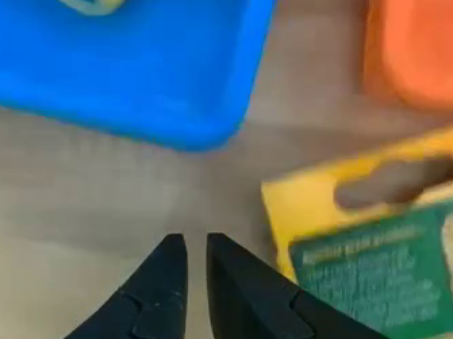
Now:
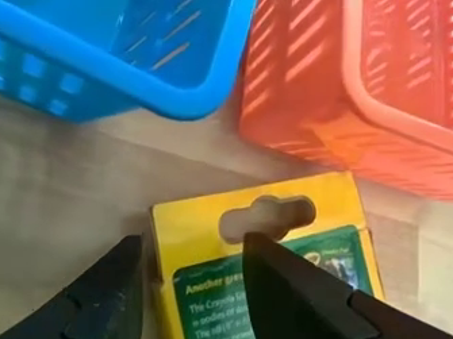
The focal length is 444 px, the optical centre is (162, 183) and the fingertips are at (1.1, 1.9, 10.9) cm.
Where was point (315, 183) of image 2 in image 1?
out of view
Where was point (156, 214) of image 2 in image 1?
[264, 191]
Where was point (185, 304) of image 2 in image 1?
[303, 274]
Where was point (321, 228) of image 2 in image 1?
out of view
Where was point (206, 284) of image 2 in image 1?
[323, 252]
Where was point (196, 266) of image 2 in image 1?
[309, 238]
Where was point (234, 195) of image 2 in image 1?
[353, 162]
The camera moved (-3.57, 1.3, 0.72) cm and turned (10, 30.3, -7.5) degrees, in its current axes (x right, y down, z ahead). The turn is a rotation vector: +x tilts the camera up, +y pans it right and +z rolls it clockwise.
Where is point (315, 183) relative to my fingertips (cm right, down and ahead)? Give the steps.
Match in image 1: out of view, so can't triangulate
Depth by eye: about 13.0 cm
Right of the camera = (x - centre x) * depth / focal length = (315 - 162) * 13.0 / 444 = 4.5 cm
Down from the camera = (y - centre y) * depth / focal length = (183 - 183) * 13.0 / 444 = 0.0 cm
From the fingertips = (right, down, depth) - fingertips = (4.5, 0.0, 13.0) - (1.1, 1.9, 10.9) = (3.4, -1.9, 2.1) cm
Between the fingers? no
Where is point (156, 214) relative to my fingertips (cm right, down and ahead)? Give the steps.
Match in image 1: (264, 191)
Lens distortion: small
Corrected for the turn = (264, 191) rotated by (-10, -30.3, 7.5) degrees = (15, 270)
Disparity in x = 15 - 156 = -141 px
Pixels from centre = 15 - 162 = -147 px
Depth = (focal length * move right - pixels from centre * move ahead) / disparity = (444 * (-3.57) - (-147) * 0.72) / (-141) = (-1585.08 - (-105.84)) / (-141) = -1479.24 / (-141) = 10.5 cm
Right of the camera = (x - centre x) * depth / focal length = (156 - 162) * 10.5 / 444 = -0.1 cm
Down from the camera = (y - centre y) * depth / focal length = (214 - 183) * 10.5 / 444 = 0.7 cm
From the fingertips = (right, down, depth) - fingertips = (-0.1, 0.7, 10.5) - (1.1, 1.9, 10.9) = (-1.2, -1.2, -0.4) cm
Between the fingers? maybe
